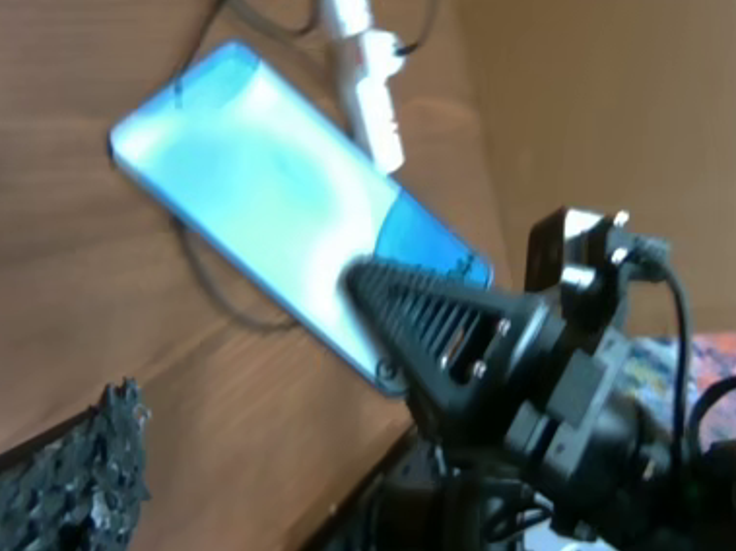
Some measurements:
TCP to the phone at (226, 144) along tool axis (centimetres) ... 17.0
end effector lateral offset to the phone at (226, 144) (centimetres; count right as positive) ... -9.0
